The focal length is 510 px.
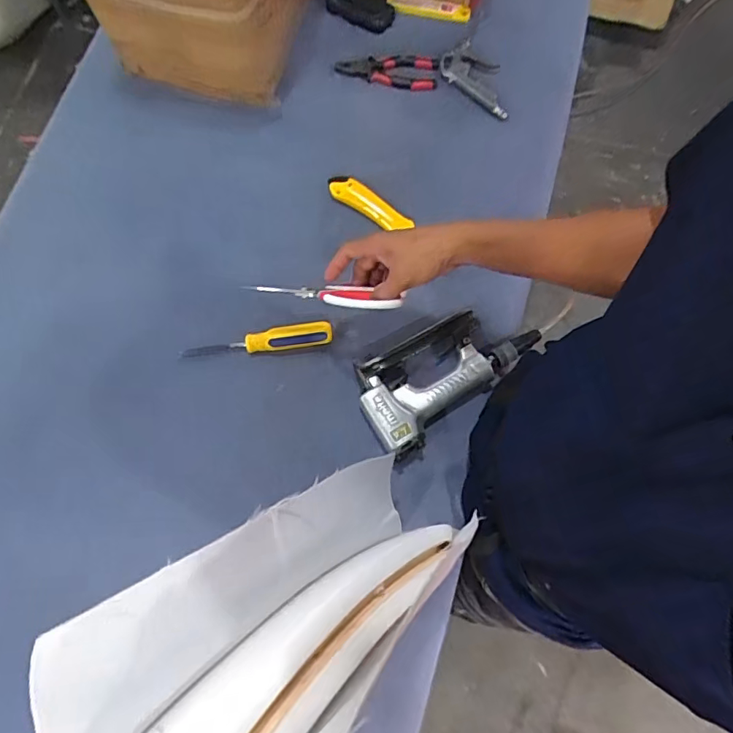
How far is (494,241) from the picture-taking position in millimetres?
504

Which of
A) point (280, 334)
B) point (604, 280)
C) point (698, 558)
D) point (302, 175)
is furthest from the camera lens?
point (302, 175)

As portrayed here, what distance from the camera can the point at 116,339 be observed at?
0.739m

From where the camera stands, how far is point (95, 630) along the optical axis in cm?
24.9

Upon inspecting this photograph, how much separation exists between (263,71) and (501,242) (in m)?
0.493

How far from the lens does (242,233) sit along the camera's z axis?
2.445 feet

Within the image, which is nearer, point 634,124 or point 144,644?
point 144,644

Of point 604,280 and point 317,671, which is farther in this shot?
point 604,280

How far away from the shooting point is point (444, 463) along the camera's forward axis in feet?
2.150

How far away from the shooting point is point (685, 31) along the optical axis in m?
1.523

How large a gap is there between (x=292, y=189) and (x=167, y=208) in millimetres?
179

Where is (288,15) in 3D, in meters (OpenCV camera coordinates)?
(-0.107, -0.483, 0.701)

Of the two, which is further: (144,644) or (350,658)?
(350,658)

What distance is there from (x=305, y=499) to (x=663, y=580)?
246mm

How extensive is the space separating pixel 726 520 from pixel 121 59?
91.1cm

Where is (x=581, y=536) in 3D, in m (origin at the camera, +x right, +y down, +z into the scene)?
(0.149, 0.117, 0.352)

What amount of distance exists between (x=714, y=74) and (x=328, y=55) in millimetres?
1457

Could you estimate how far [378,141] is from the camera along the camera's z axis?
77.1cm

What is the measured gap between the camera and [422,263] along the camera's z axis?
0.518 metres

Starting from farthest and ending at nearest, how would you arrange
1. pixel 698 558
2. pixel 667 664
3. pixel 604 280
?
pixel 604 280 → pixel 667 664 → pixel 698 558

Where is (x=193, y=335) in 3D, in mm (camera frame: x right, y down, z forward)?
(-260, -47, 765)

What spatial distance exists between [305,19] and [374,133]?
19.0 centimetres

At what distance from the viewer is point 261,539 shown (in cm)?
35.4
